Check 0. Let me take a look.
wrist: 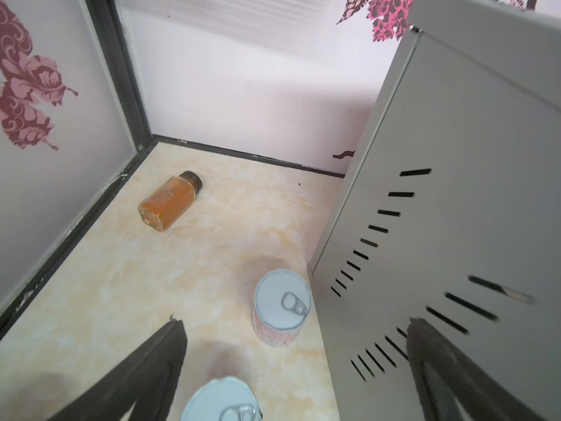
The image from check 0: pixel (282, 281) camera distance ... 318 mm.
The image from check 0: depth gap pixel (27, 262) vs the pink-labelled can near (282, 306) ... 79 mm.
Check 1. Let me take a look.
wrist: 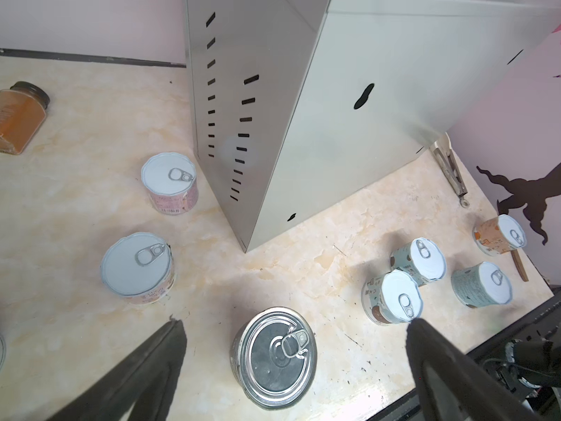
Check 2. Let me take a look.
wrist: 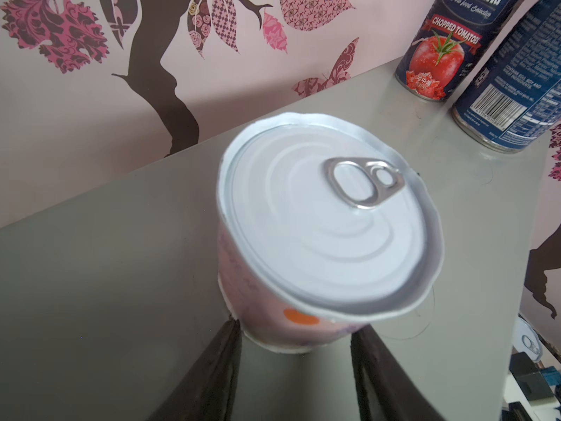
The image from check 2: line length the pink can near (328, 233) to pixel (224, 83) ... 424 mm.
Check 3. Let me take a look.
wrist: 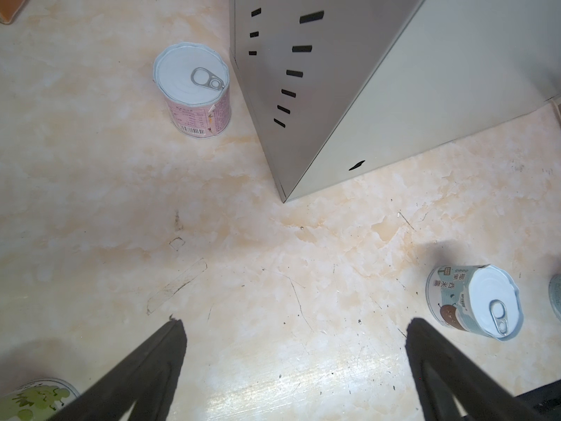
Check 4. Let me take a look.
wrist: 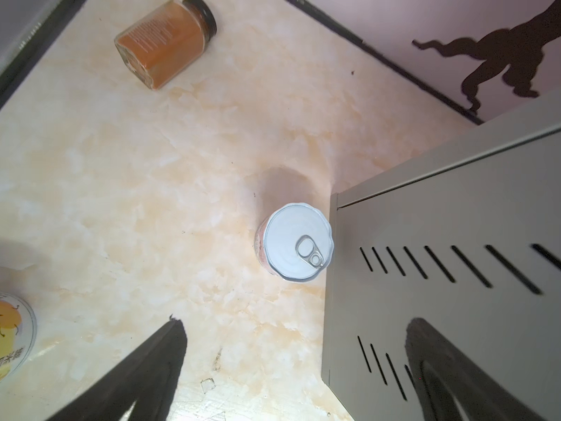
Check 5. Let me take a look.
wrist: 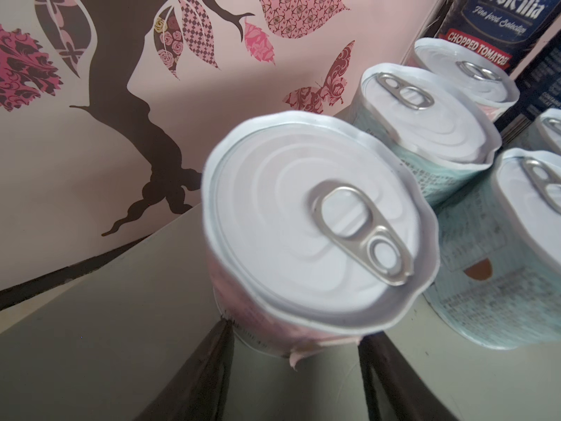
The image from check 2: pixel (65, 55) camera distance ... 295 mm.
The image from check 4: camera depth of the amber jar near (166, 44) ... 250 mm.
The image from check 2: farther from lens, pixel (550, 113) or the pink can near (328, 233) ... Pixel (550, 113).
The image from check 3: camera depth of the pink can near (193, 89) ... 244 mm.
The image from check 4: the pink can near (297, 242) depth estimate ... 237 mm.
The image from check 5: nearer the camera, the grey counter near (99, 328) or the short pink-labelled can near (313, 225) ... The short pink-labelled can.
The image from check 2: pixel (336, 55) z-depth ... 494 mm.
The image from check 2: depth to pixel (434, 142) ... 217 mm.
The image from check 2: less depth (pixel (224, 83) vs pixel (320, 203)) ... Pixel (320, 203).
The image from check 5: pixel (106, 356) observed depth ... 96 mm.
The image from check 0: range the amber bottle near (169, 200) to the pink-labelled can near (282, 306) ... 246 mm.
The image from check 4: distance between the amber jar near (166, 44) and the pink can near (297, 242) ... 238 mm.
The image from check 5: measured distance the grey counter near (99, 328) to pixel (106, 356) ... 11 mm.
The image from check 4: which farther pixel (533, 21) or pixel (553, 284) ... Pixel (533, 21).
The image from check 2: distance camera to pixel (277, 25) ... 386 mm.
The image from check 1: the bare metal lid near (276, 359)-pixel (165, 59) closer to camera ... The bare metal lid near (276, 359).
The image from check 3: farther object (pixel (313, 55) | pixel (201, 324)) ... Pixel (201, 324).
